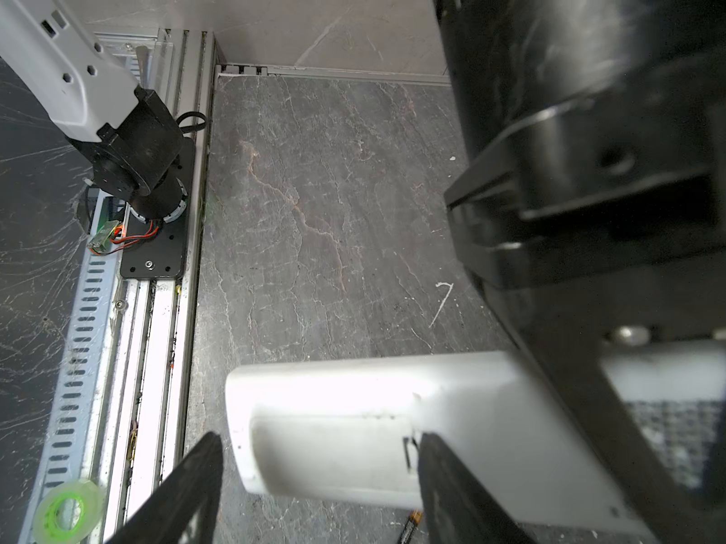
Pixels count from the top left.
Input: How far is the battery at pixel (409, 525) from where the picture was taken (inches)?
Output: Its depth is about 12.7 in.
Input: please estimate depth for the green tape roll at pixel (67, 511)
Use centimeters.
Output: 24.8 cm from the camera.
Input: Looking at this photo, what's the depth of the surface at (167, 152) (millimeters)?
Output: Its depth is about 282 mm.
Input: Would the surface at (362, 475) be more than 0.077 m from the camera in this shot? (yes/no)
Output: Yes
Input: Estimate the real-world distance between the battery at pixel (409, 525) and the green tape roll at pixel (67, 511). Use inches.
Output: It's about 13.1 in.
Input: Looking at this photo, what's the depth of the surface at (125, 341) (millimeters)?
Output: The depth is 309 mm.
